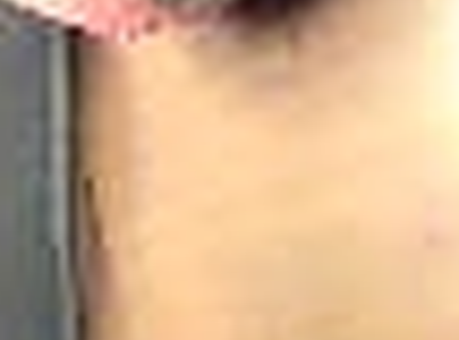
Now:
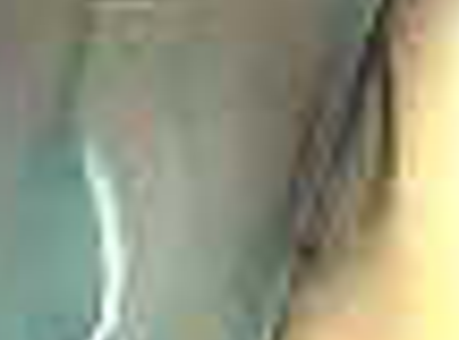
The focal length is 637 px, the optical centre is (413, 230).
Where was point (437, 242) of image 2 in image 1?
[150, 283]
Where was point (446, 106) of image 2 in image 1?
[126, 172]
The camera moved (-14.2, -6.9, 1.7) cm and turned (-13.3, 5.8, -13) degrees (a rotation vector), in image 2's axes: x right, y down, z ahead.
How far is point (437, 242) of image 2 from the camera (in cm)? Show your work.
Match in image 1: (150, 283)
Lens distortion: too large to triangulate
Estimated depth ~ 22.6 cm
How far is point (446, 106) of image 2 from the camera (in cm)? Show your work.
Match in image 1: (126, 172)
Lens distortion: too large to triangulate
Estimated depth ~ 21.1 cm
